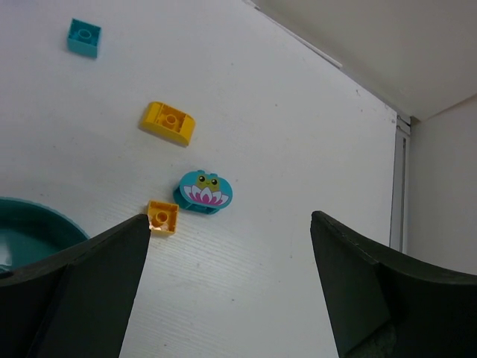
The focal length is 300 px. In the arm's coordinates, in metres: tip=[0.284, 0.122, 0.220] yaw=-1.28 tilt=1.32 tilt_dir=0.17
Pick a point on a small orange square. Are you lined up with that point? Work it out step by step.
Small orange square: at (161, 212)
Going straight down, the gripper lands at: (157, 268)
Error right in the image ≈ -0.006 m
Error up in the image ≈ 0.054 m
Image right, in the arm's axes = (cos(yaw), sin(yaw)) = (cos(-1.28), sin(-1.28)) = (0.287, -0.958)
Image up, in the arm's axes = (-sin(yaw), cos(yaw)) = (0.958, 0.287)
Move = error right × image right + error up × image up = -0.006 × (0.287, -0.958) + 0.054 × (0.958, 0.287) = (0.050, 0.021) m
Goal = tip + move = (0.284, 0.122) + (0.050, 0.021) = (0.334, 0.143) m
Distance to move = √(0.050² + 0.021²) = 0.054 m
Lined up (within 0.02 m)? 0.054 ≥ 0.02, so no
